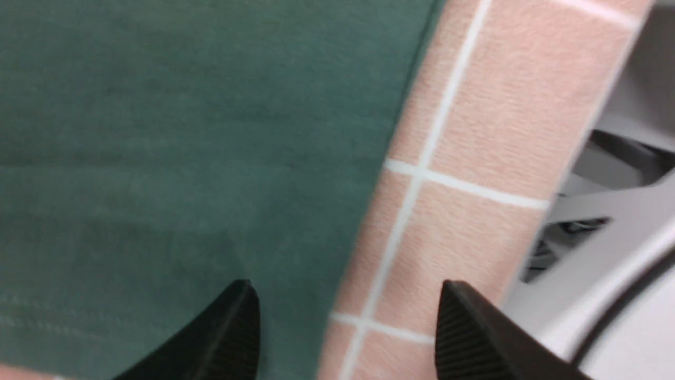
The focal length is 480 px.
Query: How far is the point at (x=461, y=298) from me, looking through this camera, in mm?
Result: 103
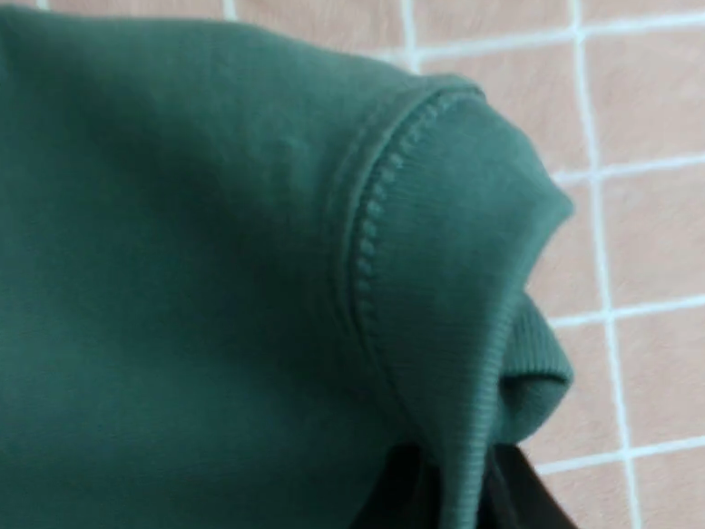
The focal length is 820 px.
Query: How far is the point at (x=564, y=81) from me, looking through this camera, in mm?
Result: 225
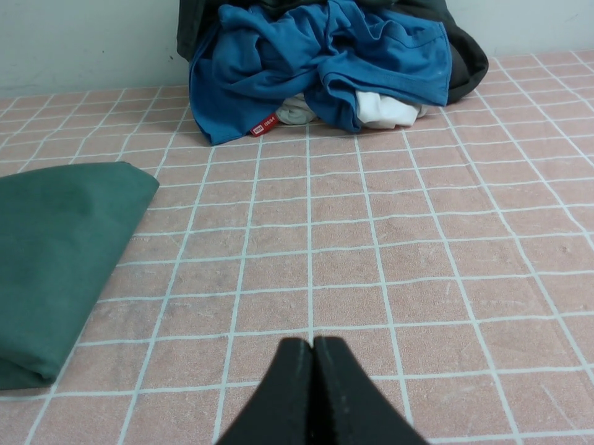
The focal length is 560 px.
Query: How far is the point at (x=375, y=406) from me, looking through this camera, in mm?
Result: 85
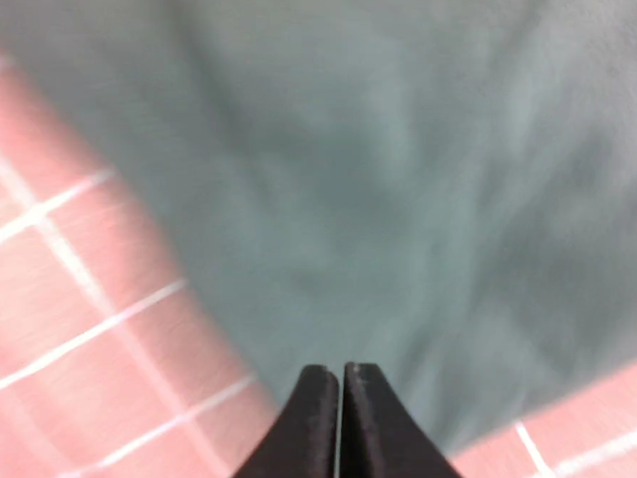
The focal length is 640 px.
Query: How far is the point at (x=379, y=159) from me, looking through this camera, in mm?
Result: 172
